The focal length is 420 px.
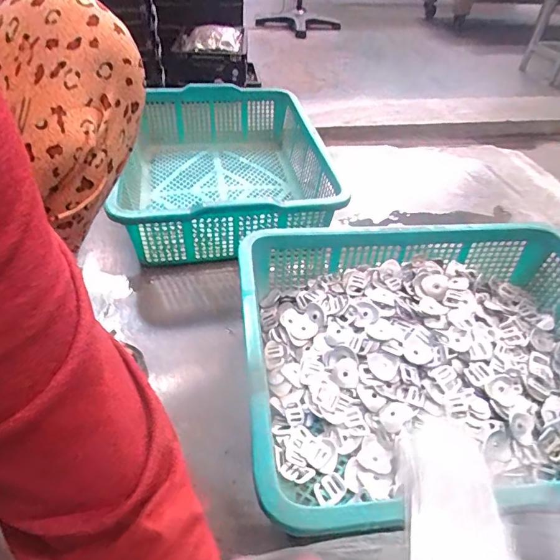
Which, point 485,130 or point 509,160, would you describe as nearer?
point 509,160

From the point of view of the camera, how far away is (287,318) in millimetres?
570

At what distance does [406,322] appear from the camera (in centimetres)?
54.3

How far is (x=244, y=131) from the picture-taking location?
1.016 m

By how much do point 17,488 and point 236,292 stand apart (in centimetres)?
49.5

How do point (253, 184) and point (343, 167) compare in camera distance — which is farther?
point (343, 167)

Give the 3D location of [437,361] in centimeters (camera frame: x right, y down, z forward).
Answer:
(19.1, 9.9, 50.5)

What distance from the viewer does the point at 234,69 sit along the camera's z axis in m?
1.377

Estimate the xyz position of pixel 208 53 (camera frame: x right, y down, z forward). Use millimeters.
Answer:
(-237, -747, 1374)

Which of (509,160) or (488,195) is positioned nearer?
(488,195)

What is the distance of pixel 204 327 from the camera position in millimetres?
613

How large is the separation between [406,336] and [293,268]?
18.5 centimetres

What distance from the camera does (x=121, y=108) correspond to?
0.335 m

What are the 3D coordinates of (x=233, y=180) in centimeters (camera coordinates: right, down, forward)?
(-9.8, -20.9, 87.3)

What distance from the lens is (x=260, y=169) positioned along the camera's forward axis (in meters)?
0.915

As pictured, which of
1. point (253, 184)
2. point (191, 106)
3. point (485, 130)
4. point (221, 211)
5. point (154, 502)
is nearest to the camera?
point (154, 502)

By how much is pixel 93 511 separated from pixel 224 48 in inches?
57.44

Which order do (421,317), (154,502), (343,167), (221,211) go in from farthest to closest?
(343,167) → (221,211) → (421,317) → (154,502)

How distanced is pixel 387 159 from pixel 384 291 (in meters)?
0.534

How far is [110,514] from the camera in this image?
0.197 m

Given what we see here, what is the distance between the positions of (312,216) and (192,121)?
1.609 feet

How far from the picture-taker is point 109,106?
12.73 inches

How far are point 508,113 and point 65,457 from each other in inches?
69.66
